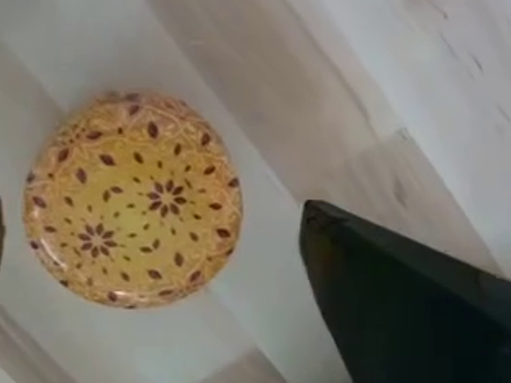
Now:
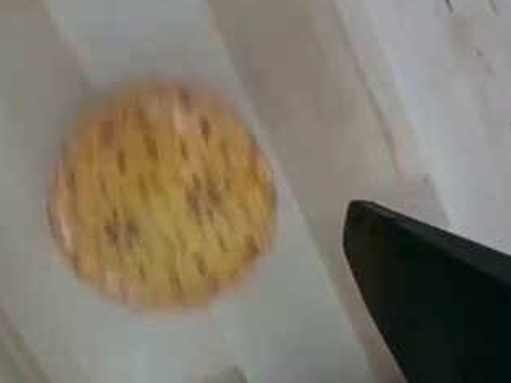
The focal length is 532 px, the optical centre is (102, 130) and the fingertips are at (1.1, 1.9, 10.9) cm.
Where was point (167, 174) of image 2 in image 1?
[126, 181]
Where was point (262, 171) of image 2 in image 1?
[220, 163]
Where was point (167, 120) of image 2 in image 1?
[117, 130]
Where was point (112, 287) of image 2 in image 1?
[100, 292]
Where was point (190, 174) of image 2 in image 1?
[149, 178]
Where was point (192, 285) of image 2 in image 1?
[174, 280]
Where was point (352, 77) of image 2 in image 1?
[309, 52]
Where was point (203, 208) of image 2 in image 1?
[169, 209]
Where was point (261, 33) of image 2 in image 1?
[210, 28]
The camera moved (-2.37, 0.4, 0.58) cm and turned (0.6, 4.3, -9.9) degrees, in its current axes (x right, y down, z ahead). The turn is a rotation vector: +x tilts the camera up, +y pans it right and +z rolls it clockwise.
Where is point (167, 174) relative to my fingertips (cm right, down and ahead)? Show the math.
Same point in image 1: (126, 181)
Lens distortion: small
Without the rotation = (126, 181) rotated by (-0.6, -4.3, 9.9) degrees = (77, 187)
Disparity in x = 77 - 167 = -90 px
Pixels from centre = 77 - 102 = -25 px
Depth = (focal length * move right - pixels from centre * move ahead) / disparity = (532 * (-2.37) - (-25) * 0.58) / (-90) = (-1260.84 - (-14.5)) / (-90) = -1246.34 / (-90) = 13.8 cm
Right of the camera = (x - centre x) * depth / focal length = (167 - 102) * 13.8 / 532 = 1.7 cm
Down from the camera = (y - centre y) * depth / focal length = (174 - 130) * 13.8 / 532 = 1.1 cm
From the fingertips = (right, down, depth) - fingertips = (1.7, 1.1, 13.8) - (1.1, 1.9, 10.9) = (0.6, -0.8, 2.9) cm
Is that point where the fingertips would close? no
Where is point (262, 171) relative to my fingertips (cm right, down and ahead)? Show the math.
Same point in image 1: (220, 163)
Lens distortion: small
Without the rotation = (220, 163) rotated by (-0.6, -4.3, 9.9) degrees = (171, 184)
Disparity in x = 171 - 262 = -91 px
Pixels from centre = 171 - 102 = 69 px
Depth = (focal length * move right - pixels from centre * move ahead) / disparity = (532 * (-2.37) - 69 * 0.58) / (-91) = (-1260.84 - 40.02) / (-91) = -1300.86 / (-91) = 14.3 cm
Right of the camera = (x - centre x) * depth / focal length = (262 - 102) * 14.3 / 532 = 4.3 cm
Down from the camera = (y - centre y) * depth / focal length = (171 - 130) * 14.3 / 532 = 1.1 cm
From the fingertips = (right, down, depth) - fingertips = (4.3, 1.1, 14.3) - (1.1, 1.9, 10.9) = (3.2, -0.8, 3.4) cm
Is that point where the fingertips would close? no
